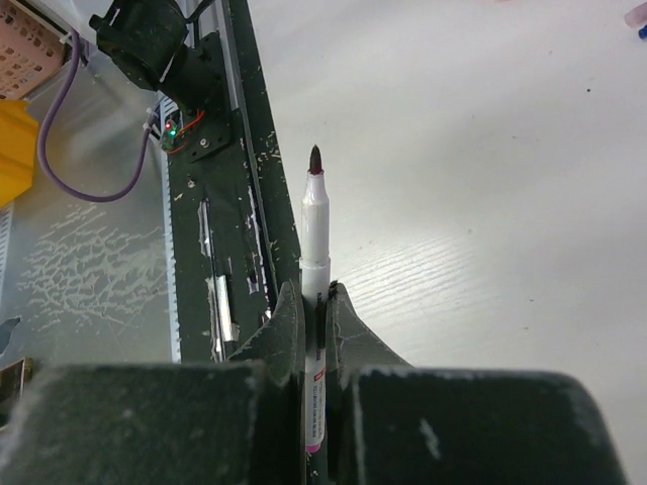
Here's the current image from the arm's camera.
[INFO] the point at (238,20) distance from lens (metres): 0.550
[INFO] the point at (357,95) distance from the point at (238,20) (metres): 0.261
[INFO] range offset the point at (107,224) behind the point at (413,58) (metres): 0.138
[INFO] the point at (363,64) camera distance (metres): 0.421
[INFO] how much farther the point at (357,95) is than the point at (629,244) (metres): 0.143
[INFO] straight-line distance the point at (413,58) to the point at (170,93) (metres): 0.289
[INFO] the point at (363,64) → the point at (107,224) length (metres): 0.391
